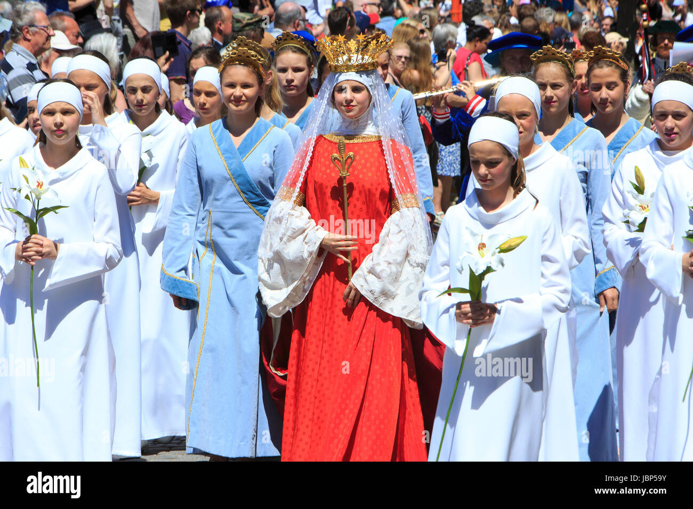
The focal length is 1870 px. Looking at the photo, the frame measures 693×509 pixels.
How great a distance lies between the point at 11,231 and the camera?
10.3 m

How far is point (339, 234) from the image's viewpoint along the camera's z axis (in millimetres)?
10398

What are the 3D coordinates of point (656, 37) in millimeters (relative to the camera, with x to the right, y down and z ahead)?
(2870, -2016, 17344)

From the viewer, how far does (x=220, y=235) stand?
11312mm

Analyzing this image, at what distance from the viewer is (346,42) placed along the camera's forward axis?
33.9 feet

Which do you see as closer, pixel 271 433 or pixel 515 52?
pixel 271 433

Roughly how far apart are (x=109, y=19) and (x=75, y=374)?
13959mm

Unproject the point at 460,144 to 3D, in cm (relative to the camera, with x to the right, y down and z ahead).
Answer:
(126, -123, 2080)

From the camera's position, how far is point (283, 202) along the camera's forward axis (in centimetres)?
1038

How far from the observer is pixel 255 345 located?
11.1 metres

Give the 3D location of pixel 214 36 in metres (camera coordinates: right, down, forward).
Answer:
(-1.56, -2.59, 22.22)

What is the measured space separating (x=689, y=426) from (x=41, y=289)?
3.47m

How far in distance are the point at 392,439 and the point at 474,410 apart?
1651mm

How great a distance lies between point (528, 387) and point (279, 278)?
2484 millimetres

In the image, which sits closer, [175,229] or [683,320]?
[683,320]

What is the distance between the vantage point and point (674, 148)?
10.3m

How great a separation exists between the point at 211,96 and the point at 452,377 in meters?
5.42

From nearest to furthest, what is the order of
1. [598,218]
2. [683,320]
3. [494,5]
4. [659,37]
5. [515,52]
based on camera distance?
[683,320] < [598,218] < [515,52] < [659,37] < [494,5]

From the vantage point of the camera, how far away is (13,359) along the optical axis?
10.0m

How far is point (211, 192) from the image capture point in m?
11.4

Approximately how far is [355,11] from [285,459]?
1668 centimetres

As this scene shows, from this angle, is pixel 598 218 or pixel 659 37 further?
pixel 659 37

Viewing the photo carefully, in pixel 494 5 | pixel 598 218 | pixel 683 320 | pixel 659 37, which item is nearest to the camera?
pixel 683 320
